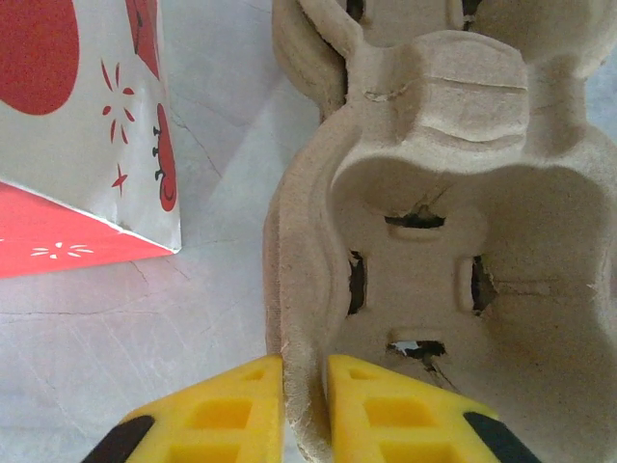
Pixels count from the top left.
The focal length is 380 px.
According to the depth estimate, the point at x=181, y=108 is 17.2 centimetres from the camera.
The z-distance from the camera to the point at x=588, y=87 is 18.5 centimetres.
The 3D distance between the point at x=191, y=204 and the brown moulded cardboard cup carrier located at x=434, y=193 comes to 10.2 centimetres.
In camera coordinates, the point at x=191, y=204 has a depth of 16.5 centimetres.
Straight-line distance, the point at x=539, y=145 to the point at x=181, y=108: 14.3 centimetres.
